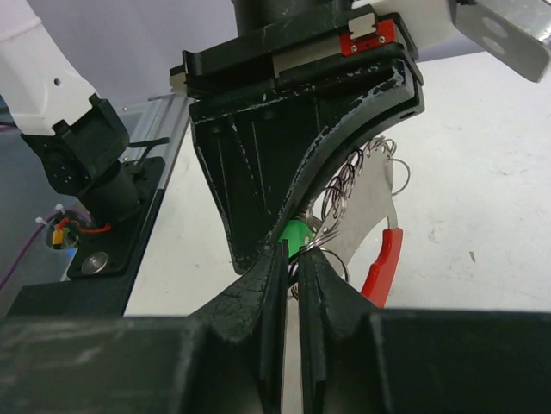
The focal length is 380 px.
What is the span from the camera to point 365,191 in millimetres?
193

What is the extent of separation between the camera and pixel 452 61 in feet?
1.92

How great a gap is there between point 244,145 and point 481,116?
0.43 metres

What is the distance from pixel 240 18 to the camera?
16.6 cm

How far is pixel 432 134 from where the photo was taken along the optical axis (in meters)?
0.47

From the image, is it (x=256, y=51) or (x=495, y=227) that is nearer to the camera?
(x=256, y=51)

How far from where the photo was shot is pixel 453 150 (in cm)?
44.4

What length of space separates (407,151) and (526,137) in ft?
0.47

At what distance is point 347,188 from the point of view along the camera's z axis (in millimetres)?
180

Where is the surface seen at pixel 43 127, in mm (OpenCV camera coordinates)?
(-214, -74, 359)

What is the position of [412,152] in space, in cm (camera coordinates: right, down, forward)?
(17.2, -6.8, 45.7)

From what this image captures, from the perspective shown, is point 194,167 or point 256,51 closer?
point 256,51

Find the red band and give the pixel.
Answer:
(381, 260)

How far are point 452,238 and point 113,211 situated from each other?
14.96 inches

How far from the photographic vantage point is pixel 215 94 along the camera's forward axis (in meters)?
0.17

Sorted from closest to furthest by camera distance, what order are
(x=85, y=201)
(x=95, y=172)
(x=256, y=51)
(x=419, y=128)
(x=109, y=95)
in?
(x=256, y=51) < (x=95, y=172) < (x=85, y=201) < (x=419, y=128) < (x=109, y=95)

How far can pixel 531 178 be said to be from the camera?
1.268 ft

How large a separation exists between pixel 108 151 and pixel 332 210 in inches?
12.40
